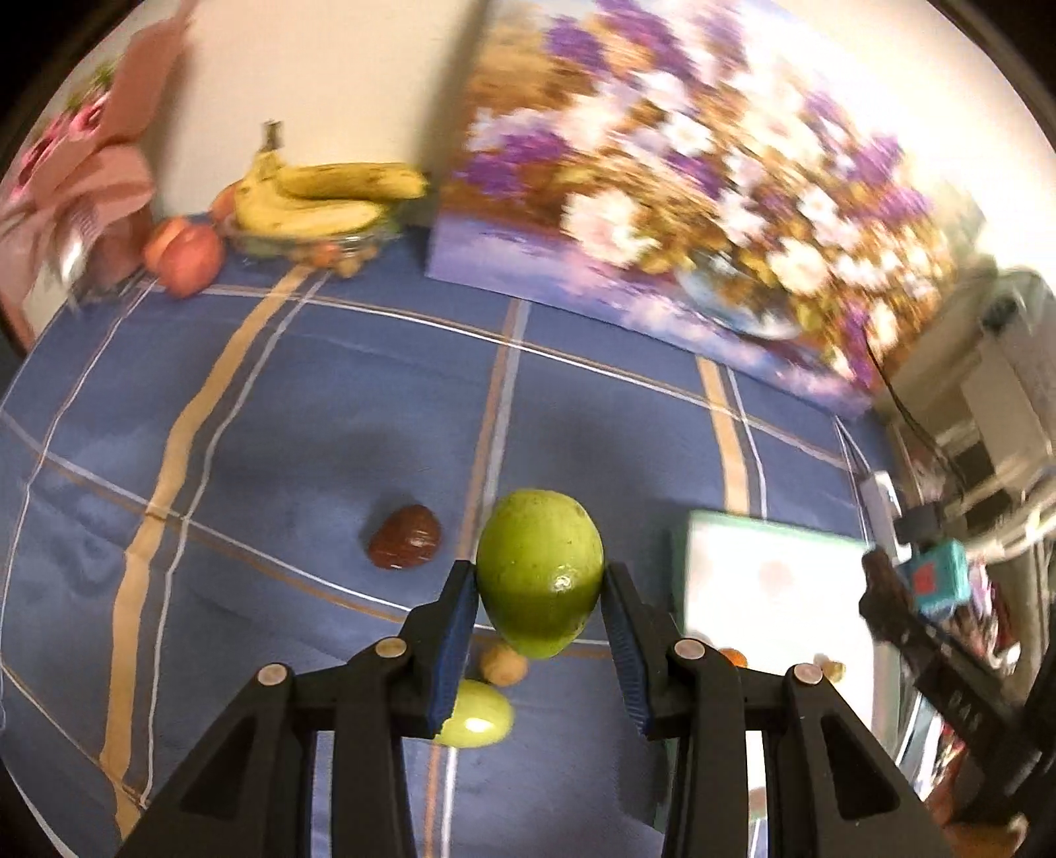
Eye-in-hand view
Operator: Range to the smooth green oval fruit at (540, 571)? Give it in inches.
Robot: Around 4.0in.
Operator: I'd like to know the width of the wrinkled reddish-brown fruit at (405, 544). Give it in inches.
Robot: Around 1.3in.
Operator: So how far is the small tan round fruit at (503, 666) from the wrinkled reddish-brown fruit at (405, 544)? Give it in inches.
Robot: Around 3.3in.
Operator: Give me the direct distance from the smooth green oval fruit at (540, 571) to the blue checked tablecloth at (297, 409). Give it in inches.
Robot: Around 9.2in.
